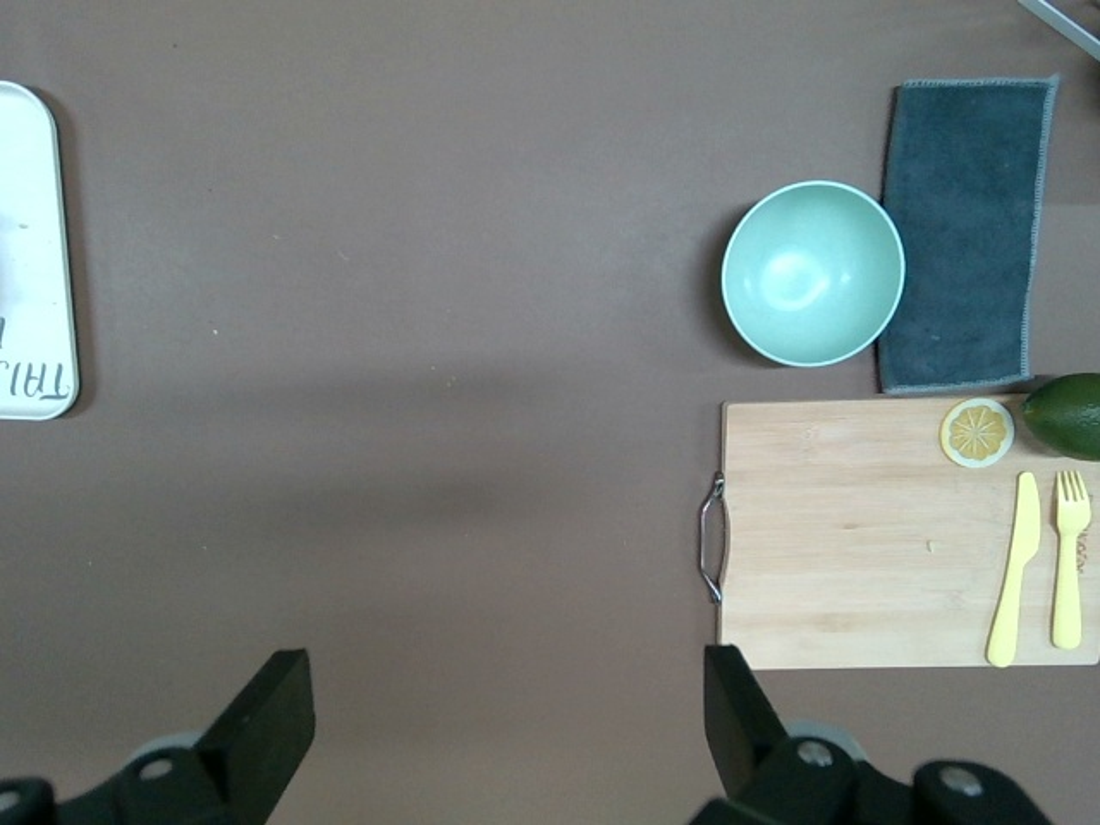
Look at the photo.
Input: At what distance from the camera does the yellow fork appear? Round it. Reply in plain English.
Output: Somewhere near 21 inches.
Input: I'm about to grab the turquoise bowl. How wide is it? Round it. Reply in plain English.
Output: Just about 5 inches.
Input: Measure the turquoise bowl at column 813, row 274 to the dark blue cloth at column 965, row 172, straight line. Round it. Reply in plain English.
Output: 6 inches
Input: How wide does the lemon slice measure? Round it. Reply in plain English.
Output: Something like 2 inches.
